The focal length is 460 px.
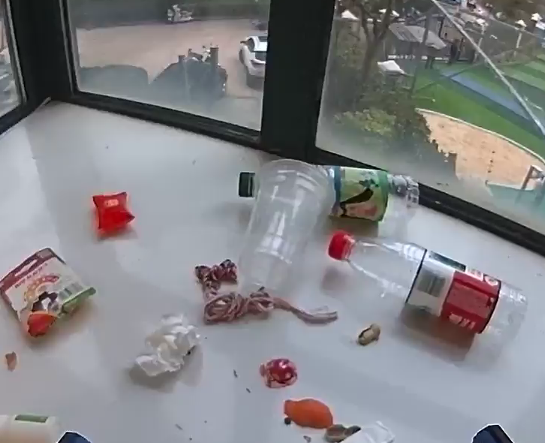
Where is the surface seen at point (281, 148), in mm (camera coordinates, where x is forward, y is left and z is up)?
(679, -13, 109)

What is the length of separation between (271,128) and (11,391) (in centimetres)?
48.4

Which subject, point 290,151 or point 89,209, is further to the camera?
point 290,151

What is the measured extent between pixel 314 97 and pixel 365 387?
38.8 centimetres

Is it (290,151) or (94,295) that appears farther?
(290,151)

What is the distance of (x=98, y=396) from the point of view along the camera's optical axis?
1.233 ft

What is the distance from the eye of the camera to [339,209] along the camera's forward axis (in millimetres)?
557

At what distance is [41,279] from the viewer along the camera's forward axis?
18.26 inches

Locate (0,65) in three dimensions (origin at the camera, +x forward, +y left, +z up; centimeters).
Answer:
(70.8, 49.0, 30.7)

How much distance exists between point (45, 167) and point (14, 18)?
12.07 inches

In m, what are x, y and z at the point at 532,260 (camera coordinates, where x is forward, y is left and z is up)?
(0.562, -0.357, -0.041)

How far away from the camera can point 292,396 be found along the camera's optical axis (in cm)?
39.2

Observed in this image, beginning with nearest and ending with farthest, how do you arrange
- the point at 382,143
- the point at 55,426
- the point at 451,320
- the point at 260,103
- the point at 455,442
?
the point at 55,426 < the point at 455,442 < the point at 451,320 < the point at 382,143 < the point at 260,103

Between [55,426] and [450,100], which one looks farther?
[450,100]

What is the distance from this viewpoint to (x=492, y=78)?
50.7 centimetres

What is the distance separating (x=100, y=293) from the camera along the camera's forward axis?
47.1 centimetres

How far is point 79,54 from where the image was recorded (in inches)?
30.26

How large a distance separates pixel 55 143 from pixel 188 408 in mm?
534

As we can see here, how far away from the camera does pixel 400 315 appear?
0.474 meters

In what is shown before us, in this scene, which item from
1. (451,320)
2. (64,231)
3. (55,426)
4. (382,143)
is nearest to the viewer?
(55,426)

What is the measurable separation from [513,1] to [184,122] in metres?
0.519

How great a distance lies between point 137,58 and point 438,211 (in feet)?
1.763

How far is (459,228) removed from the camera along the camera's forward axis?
0.597m
